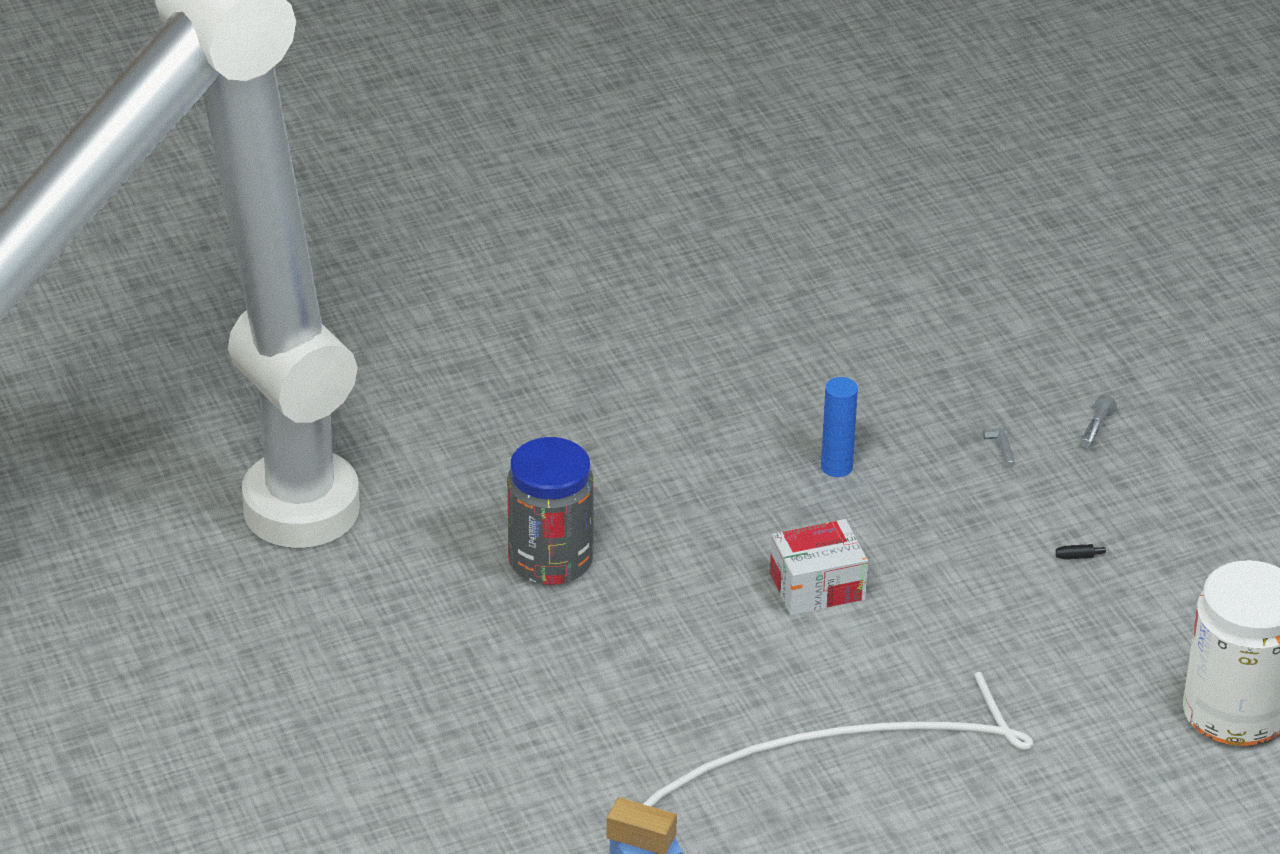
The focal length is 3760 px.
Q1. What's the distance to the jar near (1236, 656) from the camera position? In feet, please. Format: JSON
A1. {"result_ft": 9.7}

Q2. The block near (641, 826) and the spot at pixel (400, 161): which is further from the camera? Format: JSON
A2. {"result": "spot at pixel (400, 161)"}

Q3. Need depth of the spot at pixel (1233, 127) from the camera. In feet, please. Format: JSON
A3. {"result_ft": 12.0}

